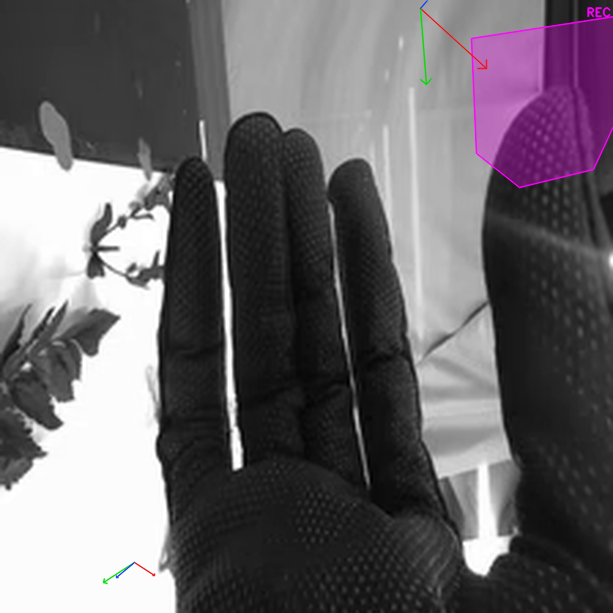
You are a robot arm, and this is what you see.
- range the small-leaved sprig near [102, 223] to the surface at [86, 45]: 67 millimetres
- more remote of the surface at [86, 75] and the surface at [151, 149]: The surface at [151, 149]
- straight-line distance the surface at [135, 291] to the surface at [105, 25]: 111 millimetres
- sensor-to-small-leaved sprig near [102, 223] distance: 212 millimetres
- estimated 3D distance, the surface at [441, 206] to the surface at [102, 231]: 1346 millimetres
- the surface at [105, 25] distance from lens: 222 millimetres
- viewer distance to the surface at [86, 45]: 205 millimetres
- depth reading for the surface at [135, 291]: 244 millimetres
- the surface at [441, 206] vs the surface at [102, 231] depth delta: 1121 millimetres
